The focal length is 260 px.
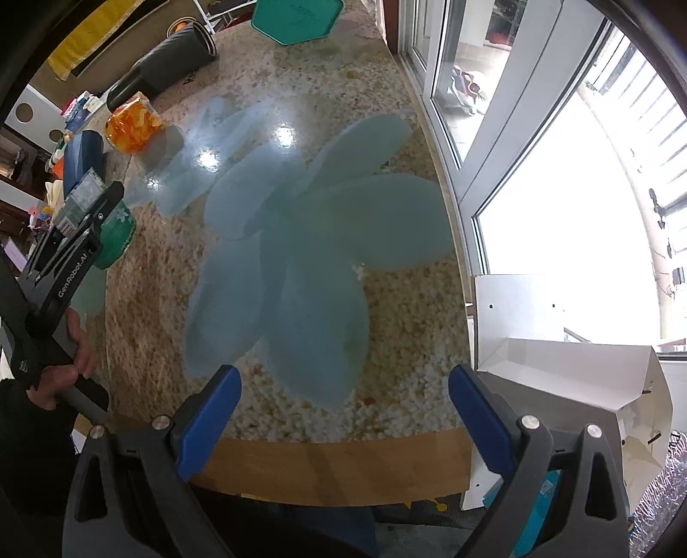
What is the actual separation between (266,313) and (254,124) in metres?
0.17

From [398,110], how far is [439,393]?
0.725 ft

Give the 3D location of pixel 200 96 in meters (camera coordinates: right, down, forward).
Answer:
(-0.178, -0.240, 0.217)

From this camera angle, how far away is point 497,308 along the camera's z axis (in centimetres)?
37.8

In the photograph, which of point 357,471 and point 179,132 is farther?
point 179,132

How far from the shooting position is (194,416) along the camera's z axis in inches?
2.79

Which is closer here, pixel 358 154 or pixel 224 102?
pixel 358 154

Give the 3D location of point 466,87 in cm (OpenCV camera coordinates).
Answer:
(53.1, -90.9, 81.1)

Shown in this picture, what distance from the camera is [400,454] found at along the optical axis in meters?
0.15

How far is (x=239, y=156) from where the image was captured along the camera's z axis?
0.629 ft

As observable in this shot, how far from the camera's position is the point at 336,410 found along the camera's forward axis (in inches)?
6.18

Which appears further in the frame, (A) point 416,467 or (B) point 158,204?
(B) point 158,204

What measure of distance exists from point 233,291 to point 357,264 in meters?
0.09

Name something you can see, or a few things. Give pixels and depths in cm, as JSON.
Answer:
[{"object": "worktop", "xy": [399, 308], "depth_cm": 16.2}]

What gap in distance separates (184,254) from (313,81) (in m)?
0.20

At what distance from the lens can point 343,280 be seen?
16.8 cm

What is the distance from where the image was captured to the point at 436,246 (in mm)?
164

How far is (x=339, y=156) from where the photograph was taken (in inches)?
7.12
